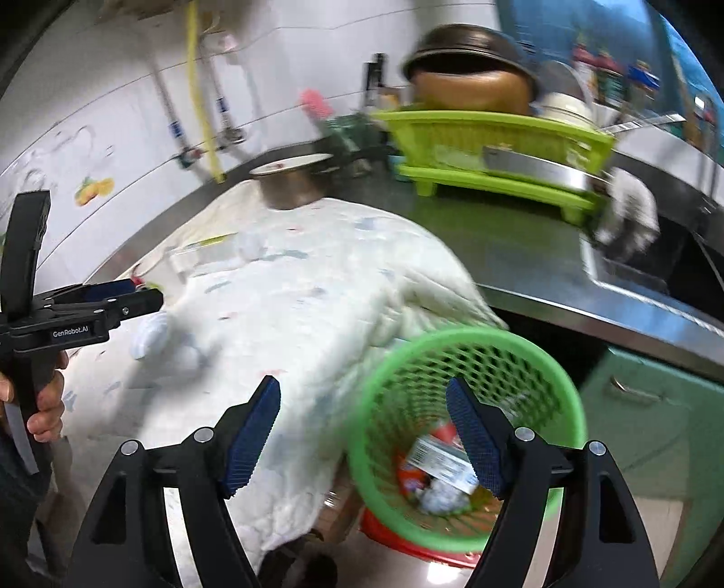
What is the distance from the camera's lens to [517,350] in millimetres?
316

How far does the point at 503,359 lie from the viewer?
1.102ft

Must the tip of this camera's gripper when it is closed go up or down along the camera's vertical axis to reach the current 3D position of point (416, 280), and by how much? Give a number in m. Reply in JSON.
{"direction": "up", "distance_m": 0.072}

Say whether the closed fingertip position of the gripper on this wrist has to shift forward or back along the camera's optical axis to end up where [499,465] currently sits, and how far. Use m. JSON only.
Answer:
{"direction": "back", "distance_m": 0.067}

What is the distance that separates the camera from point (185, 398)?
0.26m

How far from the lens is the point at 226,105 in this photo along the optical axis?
1.629ft

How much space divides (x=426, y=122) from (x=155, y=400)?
579mm

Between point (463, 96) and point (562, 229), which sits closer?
point (463, 96)

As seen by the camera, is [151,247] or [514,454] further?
[151,247]

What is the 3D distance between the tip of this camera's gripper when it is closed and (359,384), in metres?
0.24

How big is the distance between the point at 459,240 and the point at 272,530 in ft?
1.54

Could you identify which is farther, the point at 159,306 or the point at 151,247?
the point at 151,247

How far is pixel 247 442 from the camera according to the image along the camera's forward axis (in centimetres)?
7.9

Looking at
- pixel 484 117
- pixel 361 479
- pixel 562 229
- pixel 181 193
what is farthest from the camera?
pixel 181 193

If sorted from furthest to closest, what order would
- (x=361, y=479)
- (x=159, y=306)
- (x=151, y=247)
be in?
(x=151, y=247)
(x=361, y=479)
(x=159, y=306)

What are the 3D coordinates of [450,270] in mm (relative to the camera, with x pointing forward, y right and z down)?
(332, 110, -46)

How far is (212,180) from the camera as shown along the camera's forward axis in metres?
0.59

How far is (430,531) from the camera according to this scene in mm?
191

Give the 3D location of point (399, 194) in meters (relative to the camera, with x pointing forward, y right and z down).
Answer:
(0.545, 0.079, -0.237)

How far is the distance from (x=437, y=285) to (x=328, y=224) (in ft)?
0.78

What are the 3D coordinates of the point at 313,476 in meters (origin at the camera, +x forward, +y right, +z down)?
(0.301, -0.060, 0.212)

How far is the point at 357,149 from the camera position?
2.097ft

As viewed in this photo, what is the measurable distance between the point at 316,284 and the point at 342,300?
52mm

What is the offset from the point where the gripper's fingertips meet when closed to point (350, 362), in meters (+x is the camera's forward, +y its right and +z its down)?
(0.193, -0.013, 0.028)

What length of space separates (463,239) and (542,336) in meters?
0.18

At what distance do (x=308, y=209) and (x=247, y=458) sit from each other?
54.3 centimetres

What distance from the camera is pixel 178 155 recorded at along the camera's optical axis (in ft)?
1.60
